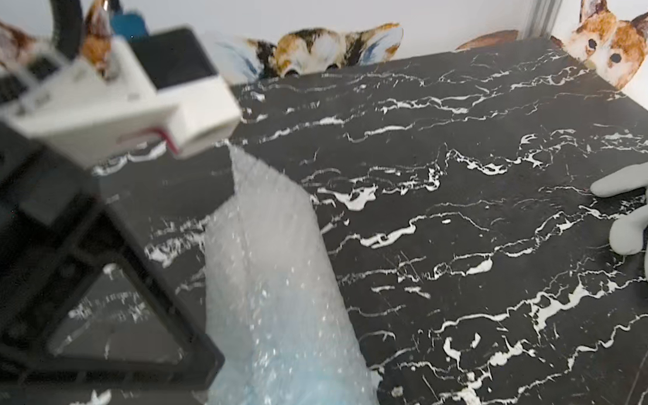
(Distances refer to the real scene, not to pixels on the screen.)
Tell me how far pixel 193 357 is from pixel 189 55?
0.126m

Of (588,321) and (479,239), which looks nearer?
(588,321)

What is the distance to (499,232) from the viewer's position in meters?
0.342

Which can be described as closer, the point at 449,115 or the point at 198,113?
the point at 198,113

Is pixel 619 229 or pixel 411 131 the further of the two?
pixel 411 131

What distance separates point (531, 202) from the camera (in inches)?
14.33

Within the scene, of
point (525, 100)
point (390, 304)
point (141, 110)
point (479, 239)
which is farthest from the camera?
point (525, 100)

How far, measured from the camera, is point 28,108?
17.2 cm

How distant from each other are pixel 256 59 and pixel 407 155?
10.85 inches

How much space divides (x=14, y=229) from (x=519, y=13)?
2.324 ft

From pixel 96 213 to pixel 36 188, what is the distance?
0.070 feet

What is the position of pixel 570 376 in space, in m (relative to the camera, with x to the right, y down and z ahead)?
(0.175, 0.116, 0.251)

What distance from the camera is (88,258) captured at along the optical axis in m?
0.148

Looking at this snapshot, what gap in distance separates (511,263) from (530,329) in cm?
5.9

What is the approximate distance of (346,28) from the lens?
0.574 metres

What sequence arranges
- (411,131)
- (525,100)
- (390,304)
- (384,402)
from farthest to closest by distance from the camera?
(525,100)
(411,131)
(390,304)
(384,402)

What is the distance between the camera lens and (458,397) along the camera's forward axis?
252 mm

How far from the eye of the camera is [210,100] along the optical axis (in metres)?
0.189

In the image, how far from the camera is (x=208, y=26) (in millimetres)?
538

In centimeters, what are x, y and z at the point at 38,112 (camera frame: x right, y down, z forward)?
(-10.4, -3.2, 17.0)

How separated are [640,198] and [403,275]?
0.885 feet

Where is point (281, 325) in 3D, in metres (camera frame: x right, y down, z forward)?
(-0.022, 0.066, 0.235)

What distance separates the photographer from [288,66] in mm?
589
